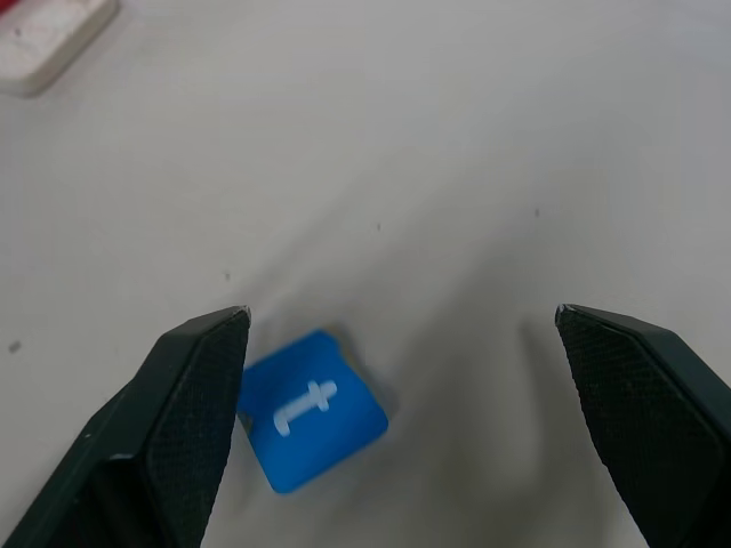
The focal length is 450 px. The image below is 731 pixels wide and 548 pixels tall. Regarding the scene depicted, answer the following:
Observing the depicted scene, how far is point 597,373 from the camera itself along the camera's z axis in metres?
0.085

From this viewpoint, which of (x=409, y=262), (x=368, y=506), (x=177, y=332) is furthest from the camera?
(x=409, y=262)

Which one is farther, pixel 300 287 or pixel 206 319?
pixel 300 287

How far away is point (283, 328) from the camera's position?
0.392 ft

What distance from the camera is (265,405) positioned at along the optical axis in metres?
0.106

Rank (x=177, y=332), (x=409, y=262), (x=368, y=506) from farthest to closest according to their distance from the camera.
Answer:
(x=409, y=262)
(x=368, y=506)
(x=177, y=332)

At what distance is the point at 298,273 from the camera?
0.422ft

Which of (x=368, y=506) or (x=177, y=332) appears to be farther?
(x=368, y=506)

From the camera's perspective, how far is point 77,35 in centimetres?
16.8

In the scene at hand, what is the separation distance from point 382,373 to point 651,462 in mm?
60

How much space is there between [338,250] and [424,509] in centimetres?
7.1

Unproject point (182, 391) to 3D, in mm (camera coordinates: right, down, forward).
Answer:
(-26, 17, 65)

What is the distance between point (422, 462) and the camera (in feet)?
0.340

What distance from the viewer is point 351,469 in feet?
0.335

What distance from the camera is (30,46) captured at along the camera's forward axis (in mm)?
164

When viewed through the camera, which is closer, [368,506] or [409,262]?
[368,506]

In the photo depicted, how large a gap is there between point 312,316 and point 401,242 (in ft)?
0.115

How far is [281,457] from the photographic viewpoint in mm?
100

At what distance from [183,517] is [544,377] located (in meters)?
0.086

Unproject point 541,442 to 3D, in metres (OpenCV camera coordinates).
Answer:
(0.042, 0.039, 0.104)

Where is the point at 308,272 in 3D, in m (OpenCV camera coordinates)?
(-0.014, 0.000, 0.129)

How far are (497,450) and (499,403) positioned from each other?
0.036ft

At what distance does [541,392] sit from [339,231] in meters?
0.071
